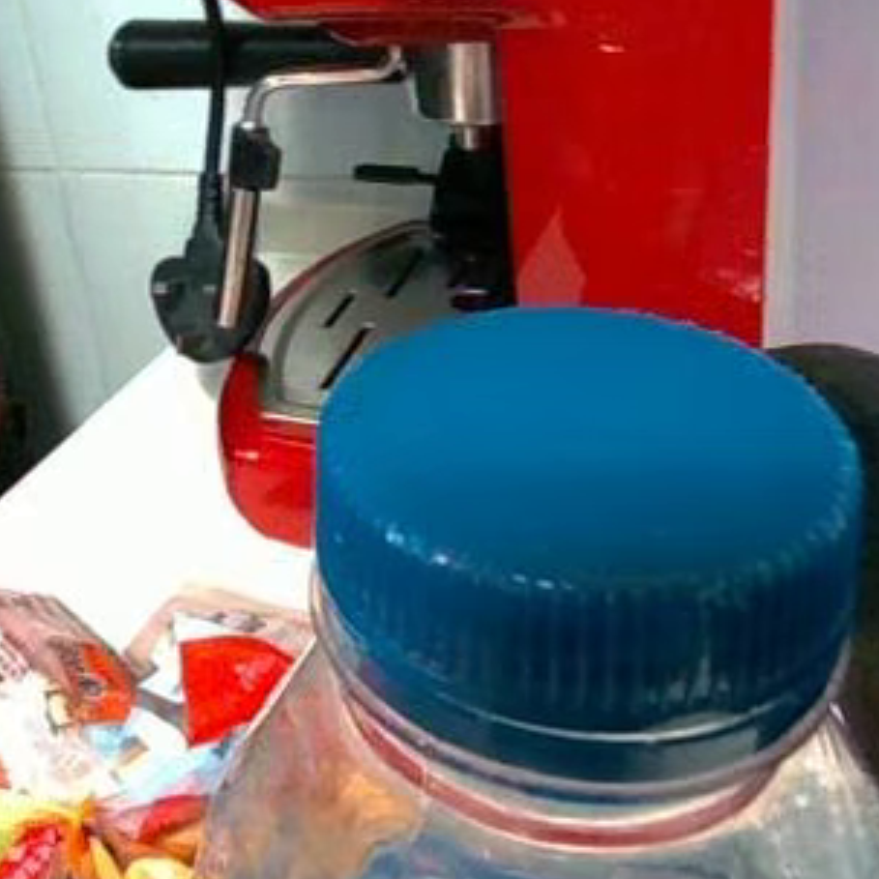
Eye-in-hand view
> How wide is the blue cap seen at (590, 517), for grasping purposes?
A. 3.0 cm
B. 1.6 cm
A. 3.0 cm
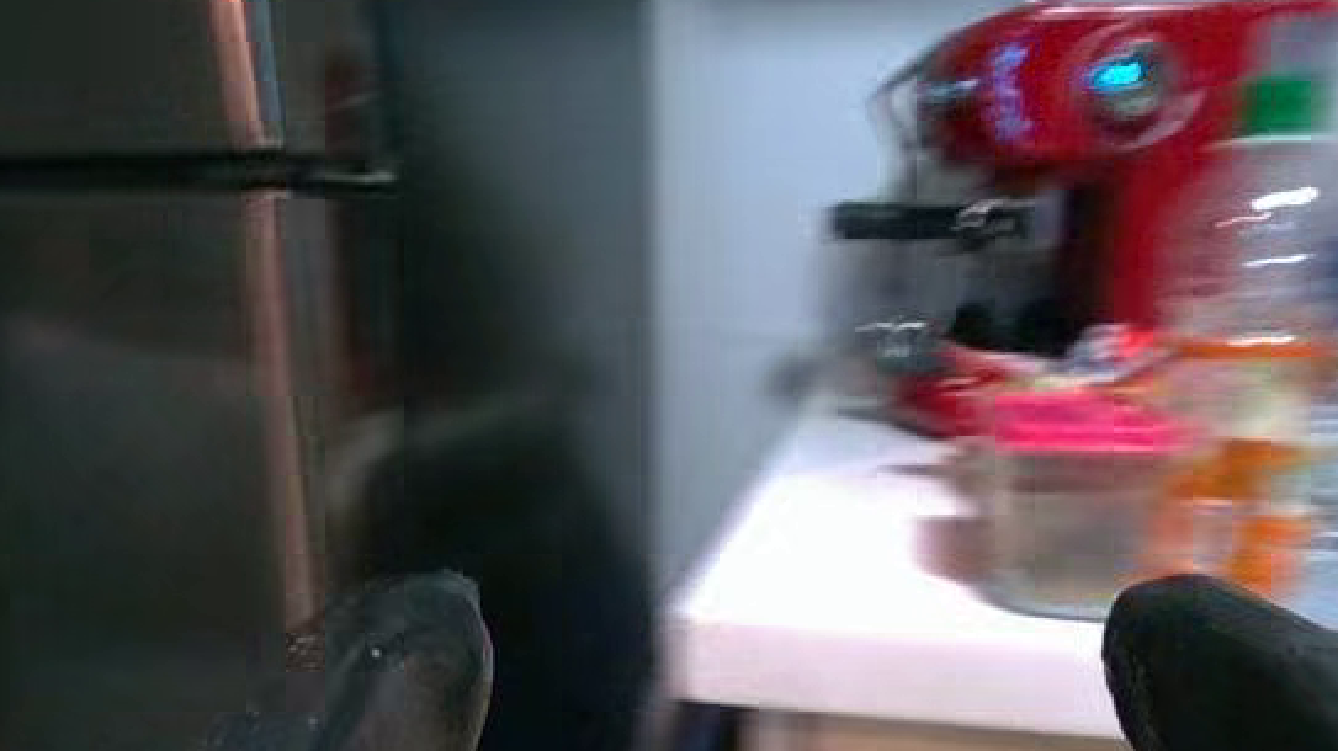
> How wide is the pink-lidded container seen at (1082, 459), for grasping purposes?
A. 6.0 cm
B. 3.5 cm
A. 6.0 cm
